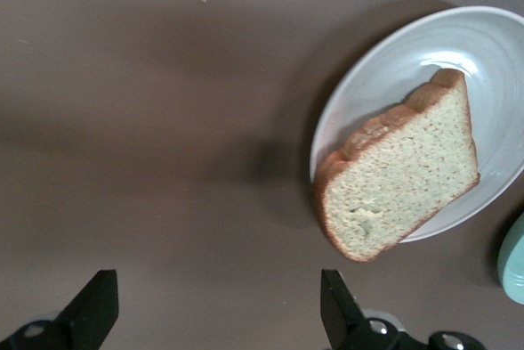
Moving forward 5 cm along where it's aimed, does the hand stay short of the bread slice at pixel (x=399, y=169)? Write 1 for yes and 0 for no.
1
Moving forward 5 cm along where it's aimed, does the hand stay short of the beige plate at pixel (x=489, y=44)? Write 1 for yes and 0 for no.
1
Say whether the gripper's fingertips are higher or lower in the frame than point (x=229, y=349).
higher
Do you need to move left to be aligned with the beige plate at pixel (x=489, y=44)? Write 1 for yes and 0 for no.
0
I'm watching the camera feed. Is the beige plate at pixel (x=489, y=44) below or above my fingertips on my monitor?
above
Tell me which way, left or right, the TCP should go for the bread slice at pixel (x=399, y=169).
right
